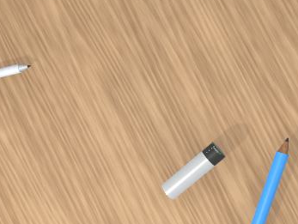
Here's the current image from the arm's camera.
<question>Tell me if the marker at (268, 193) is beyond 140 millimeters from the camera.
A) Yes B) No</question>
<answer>A</answer>
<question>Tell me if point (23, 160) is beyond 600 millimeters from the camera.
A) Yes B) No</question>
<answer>B</answer>
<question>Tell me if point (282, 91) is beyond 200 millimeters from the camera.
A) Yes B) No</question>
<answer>A</answer>
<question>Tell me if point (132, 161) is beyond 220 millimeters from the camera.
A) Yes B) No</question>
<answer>A</answer>
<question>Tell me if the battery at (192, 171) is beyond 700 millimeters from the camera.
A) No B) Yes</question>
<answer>A</answer>
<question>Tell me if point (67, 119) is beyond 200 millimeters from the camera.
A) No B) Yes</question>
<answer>B</answer>
